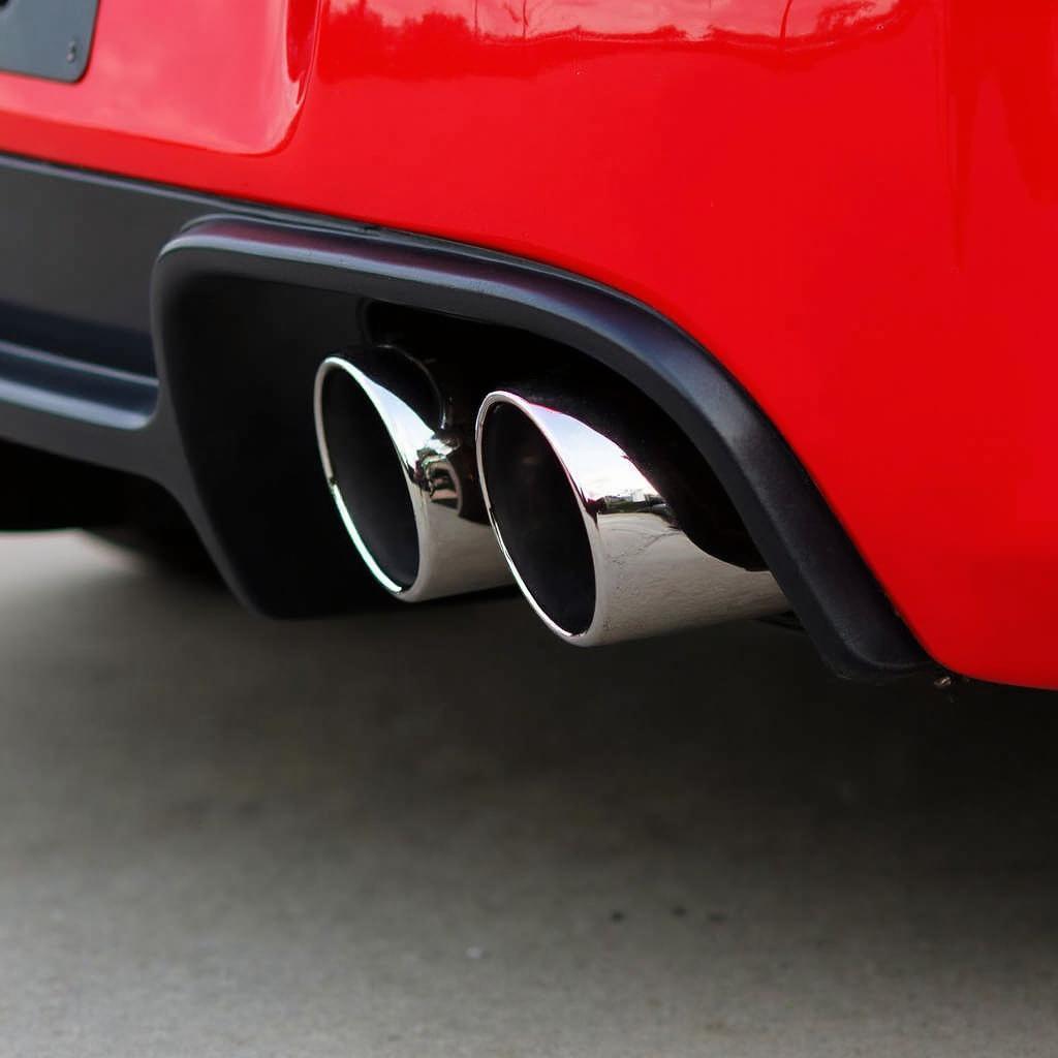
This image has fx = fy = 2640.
Q1. How wide should I open the fingers to get around the exhaust pipe located at 613,519, in inches? Just the number.
A1. 3.1

Q2. How far is the exhaust pipe located at 613,519 from me, looking through this camera, in inches? Just the number.
A2. 34.4

Q3. Measure the exhaust pipe located at 613,519 to the dual exhaust tip located at 530,500, straight line. (in inches) Just the number.
A3. 2.4

